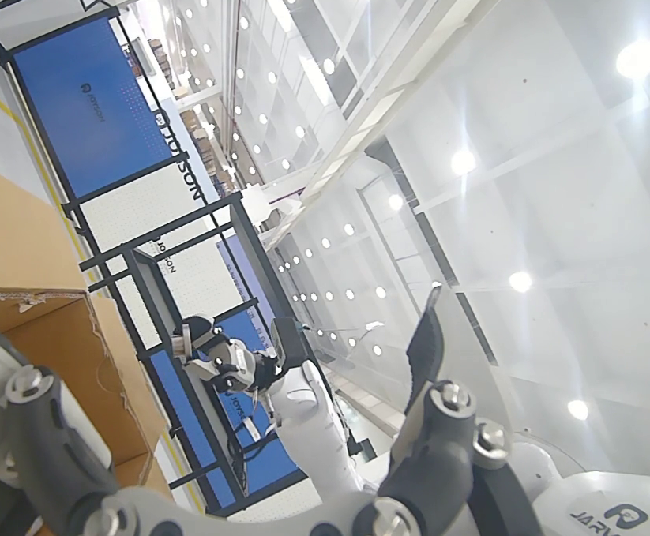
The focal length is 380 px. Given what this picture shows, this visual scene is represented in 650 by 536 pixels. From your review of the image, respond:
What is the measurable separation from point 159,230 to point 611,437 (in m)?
6.124

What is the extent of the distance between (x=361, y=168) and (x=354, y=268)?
173.3cm

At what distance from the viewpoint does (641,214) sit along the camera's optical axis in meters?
4.160

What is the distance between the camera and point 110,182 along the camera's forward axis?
2.992m

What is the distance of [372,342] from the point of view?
6933 millimetres

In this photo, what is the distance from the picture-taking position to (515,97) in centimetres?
452.7

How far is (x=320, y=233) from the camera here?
276.96 inches

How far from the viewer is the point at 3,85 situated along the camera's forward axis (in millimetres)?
2579

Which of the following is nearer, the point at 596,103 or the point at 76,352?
the point at 76,352

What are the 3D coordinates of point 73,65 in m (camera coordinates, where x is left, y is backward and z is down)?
(2.181, -2.946, -1.812)

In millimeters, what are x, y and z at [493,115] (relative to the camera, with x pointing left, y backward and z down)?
(-1922, -4752, -1758)

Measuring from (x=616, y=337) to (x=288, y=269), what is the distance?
4564 millimetres

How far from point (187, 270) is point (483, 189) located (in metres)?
3.890

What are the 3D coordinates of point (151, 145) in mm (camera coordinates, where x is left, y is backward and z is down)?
(1494, -3083, -1076)

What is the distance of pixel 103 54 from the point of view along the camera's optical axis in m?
3.009

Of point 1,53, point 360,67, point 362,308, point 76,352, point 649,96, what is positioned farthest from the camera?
point 362,308

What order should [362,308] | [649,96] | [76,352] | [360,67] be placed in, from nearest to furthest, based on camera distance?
1. [76,352]
2. [649,96]
3. [360,67]
4. [362,308]

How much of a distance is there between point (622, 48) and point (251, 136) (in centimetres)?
459.9

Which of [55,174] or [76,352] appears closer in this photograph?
[76,352]

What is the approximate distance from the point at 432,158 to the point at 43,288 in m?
5.665

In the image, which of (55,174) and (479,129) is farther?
(479,129)

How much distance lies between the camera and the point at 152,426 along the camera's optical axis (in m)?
0.495

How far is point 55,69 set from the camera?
9.543ft
